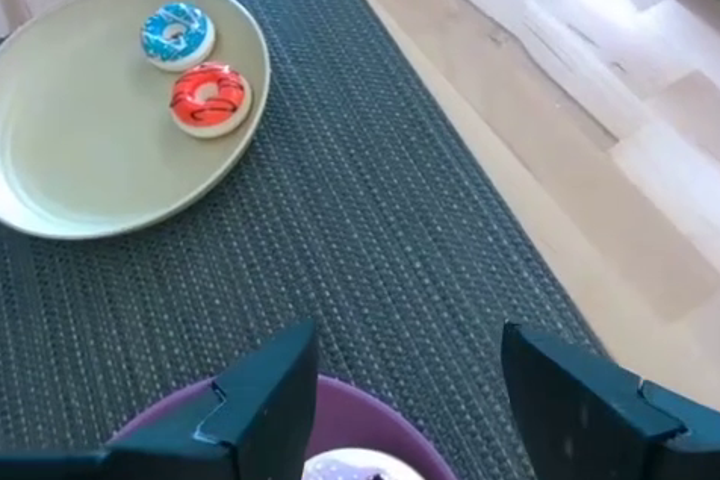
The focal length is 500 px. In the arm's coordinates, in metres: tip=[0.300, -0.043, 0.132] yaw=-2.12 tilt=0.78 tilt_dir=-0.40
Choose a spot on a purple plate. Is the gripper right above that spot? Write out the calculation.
Purple plate: pixel (357, 423)
Going straight down, the gripper lands at: (437, 420)
Offset right in the image ≈ -0.035 m
Offset up in the image ≈ -0.004 m
Image right, in the arm's axes = (cos(yaw), sin(yaw)) = (cos(-2.12), sin(-2.12)) = (-0.522, -0.853)
Image up, in the arm's axes = (-sin(yaw), cos(yaw)) = (0.853, -0.522)
Move = offset right × image right + offset up × image up = -0.035 × (-0.522, -0.853) + (-0.004) × (0.853, -0.522) = (0.015, 0.032) m
Goal = tip + move = (0.300, -0.043) + (0.015, 0.032) = (0.315, -0.011) m
Length of the move = √(0.015² + 0.032²) = 0.035 m
Lined up (within 0.02 m)? 0.035 ≥ 0.02, so no
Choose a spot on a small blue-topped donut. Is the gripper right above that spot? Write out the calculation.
Small blue-topped donut: pixel (180, 29)
Going straight down, the gripper lands at: (437, 420)
Offset right in the image ≈ -0.154 m
Offset up in the image ≈ 0.241 m
Image right, in the arm's axes = (cos(yaw), sin(yaw)) = (cos(-2.12), sin(-2.12)) = (-0.522, -0.853)
Image up, in the arm's axes = (-sin(yaw), cos(yaw)) = (0.853, -0.522)
Move = offset right × image right + offset up × image up = -0.154 × (-0.522, -0.853) + 0.241 × (0.853, -0.522) = (0.286, 0.006) m
Goal = tip + move = (0.300, -0.043) + (0.286, 0.006) = (0.586, -0.037) m
Length of the move = √(0.286² + 0.006²) = 0.286 m
Lined up (within 0.02 m)? 0.286 ≥ 0.02, so no
